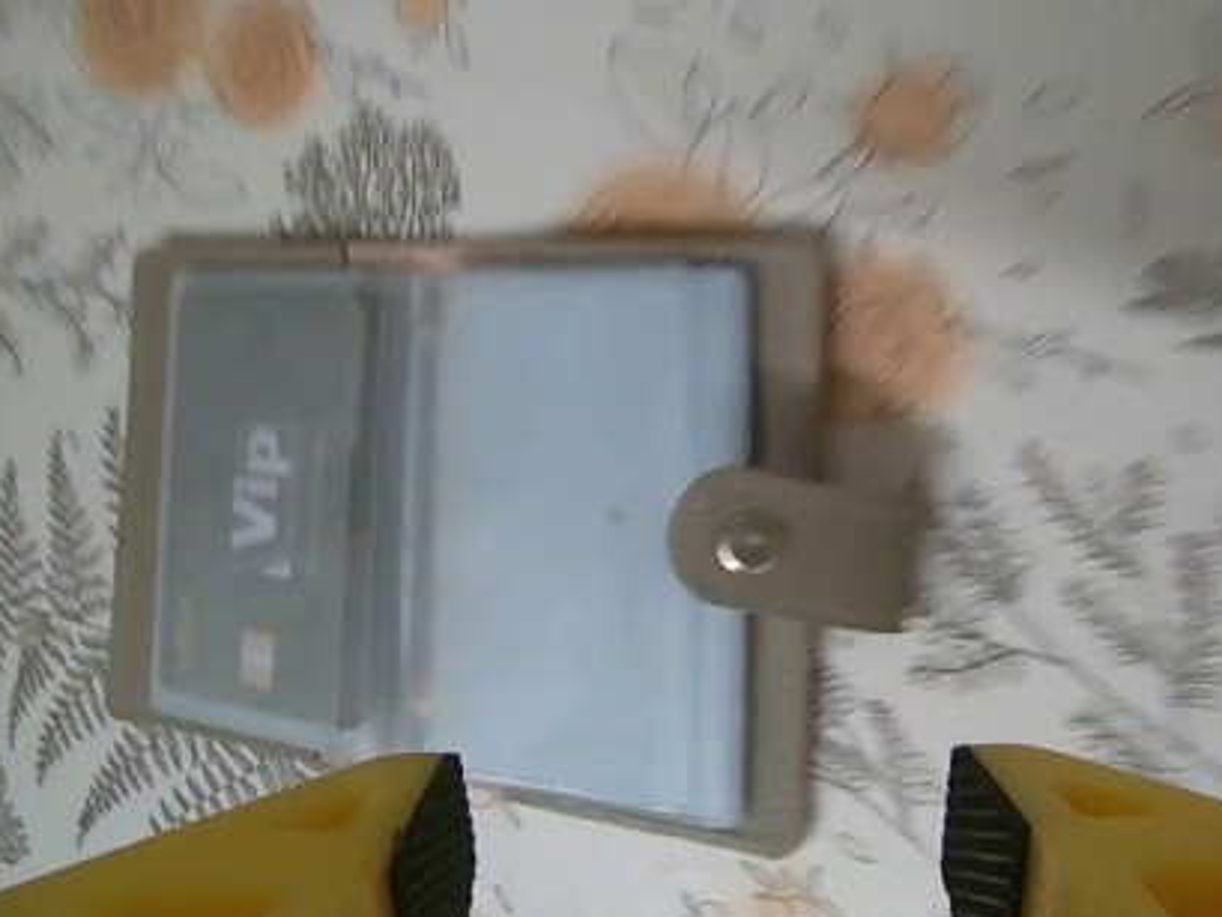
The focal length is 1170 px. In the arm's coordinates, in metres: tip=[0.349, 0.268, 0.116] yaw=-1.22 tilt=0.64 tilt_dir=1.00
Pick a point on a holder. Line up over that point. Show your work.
Holder: pixel (479, 524)
Where the gripper would land: (967, 606)
Error right in the image ~ -0.087 m
Error up in the image ~ 0.013 m
Image right, in the arm's axes = (cos(yaw), sin(yaw)) = (cos(-1.22), sin(-1.22)) = (0.344, -0.939)
Image up, in the arm's axes = (-sin(yaw), cos(yaw)) = (0.939, 0.344)
Move = error right * image right + error up * image up = -0.087 * (0.344, -0.939) + 0.013 * (0.939, 0.344) = (-0.018, 0.086) m
Goal = tip + move = (0.349, 0.268) + (-0.018, 0.086) = (0.331, 0.354) m
Length of the move = sqrt((-0.018)**2 + 0.086**2) = 0.088 m
Lined up to begin with (within 0.02 m)? 0.088 >= 0.02, so no
